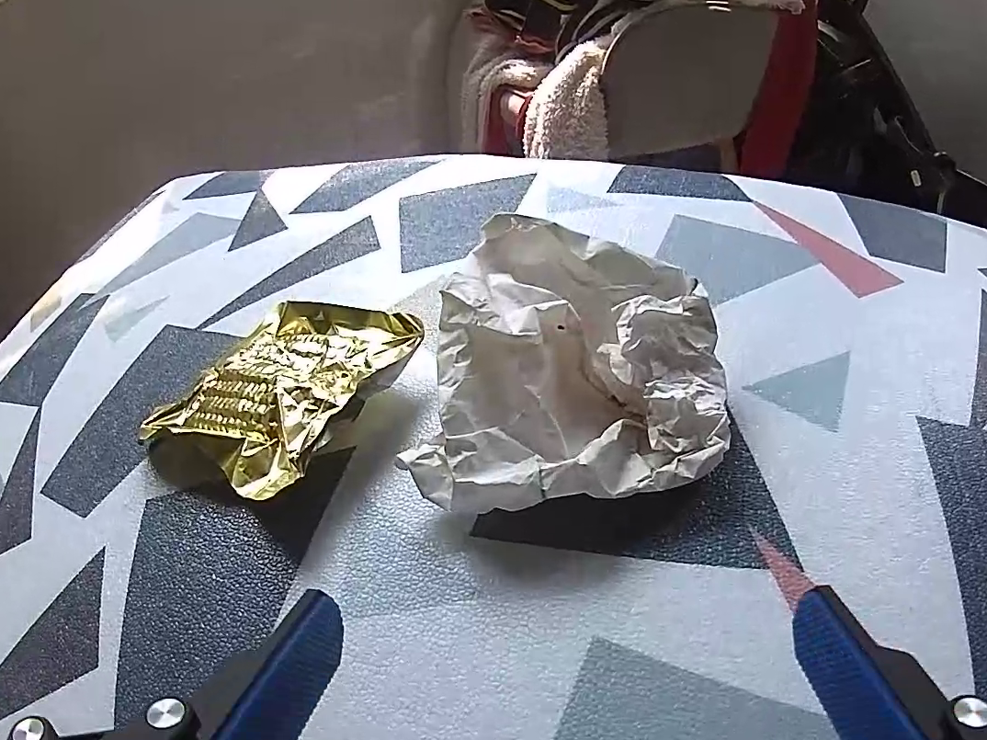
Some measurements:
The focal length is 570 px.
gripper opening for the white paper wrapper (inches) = 4.3
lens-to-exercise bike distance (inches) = 34.7
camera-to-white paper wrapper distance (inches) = 8.1
